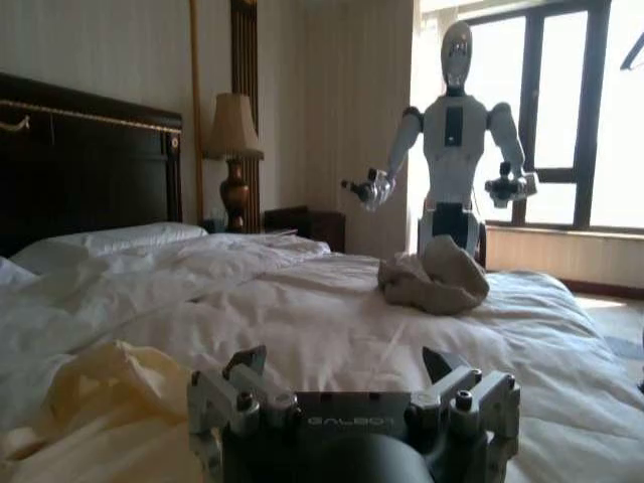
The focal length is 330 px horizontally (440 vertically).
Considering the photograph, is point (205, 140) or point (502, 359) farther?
point (205, 140)

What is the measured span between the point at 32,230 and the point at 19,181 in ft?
0.543

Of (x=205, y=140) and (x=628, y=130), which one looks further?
(x=628, y=130)

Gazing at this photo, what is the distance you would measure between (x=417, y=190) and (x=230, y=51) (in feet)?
6.923

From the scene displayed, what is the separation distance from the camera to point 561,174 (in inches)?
145.68

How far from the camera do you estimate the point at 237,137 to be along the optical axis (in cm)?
220.6

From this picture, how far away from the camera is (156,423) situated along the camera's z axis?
455mm

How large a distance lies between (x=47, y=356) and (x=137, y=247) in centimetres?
66.0

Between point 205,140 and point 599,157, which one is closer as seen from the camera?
point 205,140

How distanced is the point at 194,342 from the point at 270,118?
2580 mm

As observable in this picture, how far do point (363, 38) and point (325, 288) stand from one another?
2.841 metres

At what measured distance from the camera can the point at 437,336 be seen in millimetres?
722

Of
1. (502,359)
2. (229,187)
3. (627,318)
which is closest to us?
(502,359)

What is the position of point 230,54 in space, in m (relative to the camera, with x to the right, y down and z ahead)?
(-0.743, -1.132, 2.531)

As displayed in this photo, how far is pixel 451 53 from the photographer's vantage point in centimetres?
150.0

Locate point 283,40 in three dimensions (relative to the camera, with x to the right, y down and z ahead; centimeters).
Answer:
(-41.9, -152.1, 317.3)

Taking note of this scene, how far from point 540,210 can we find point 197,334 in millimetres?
4231

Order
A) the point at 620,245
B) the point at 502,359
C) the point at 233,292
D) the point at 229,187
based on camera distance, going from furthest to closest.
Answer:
the point at 620,245, the point at 229,187, the point at 233,292, the point at 502,359

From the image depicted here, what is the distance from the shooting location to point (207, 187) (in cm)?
239.0

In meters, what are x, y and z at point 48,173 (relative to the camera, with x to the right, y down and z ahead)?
(-1.286, -0.261, 1.496)

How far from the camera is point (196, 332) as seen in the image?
75.3 centimetres

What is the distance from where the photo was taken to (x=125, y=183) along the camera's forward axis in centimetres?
181.6

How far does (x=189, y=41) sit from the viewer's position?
218.1 cm
